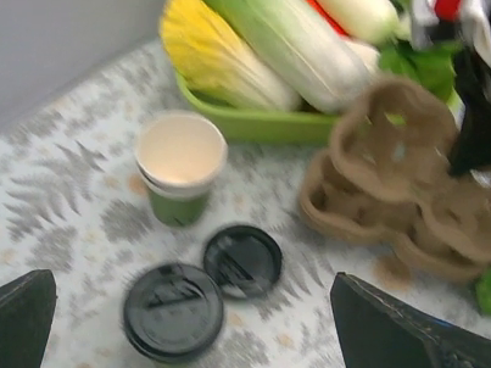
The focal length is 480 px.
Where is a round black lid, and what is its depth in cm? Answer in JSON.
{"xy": [244, 257], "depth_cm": 54.8}
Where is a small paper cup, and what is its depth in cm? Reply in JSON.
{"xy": [180, 148], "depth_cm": 47.8}
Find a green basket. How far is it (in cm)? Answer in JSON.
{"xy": [240, 124], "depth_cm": 57.2}
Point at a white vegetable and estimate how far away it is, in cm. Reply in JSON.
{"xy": [351, 1], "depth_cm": 57.9}
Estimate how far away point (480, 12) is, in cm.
31.9
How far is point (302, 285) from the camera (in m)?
0.541
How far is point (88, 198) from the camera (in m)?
0.585
